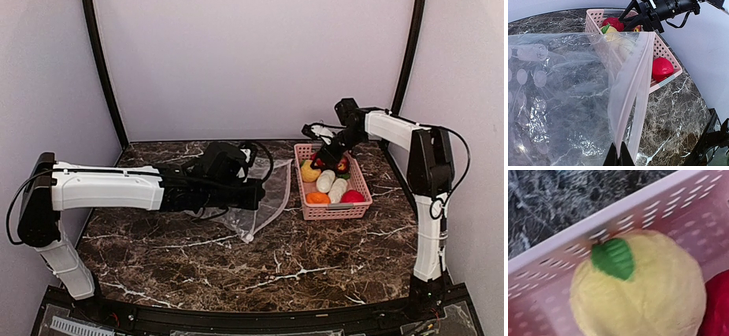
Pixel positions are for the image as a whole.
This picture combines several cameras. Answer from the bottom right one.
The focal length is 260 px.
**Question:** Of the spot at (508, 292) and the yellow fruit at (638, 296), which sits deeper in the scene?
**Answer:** the spot at (508, 292)

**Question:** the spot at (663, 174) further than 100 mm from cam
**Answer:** yes

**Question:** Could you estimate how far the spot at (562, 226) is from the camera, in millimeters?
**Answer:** 197 mm

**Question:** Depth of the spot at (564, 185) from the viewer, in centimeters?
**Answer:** 20 cm

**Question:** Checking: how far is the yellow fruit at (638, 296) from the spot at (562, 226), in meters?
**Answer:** 0.10 m

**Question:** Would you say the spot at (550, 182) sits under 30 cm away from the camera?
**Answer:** yes

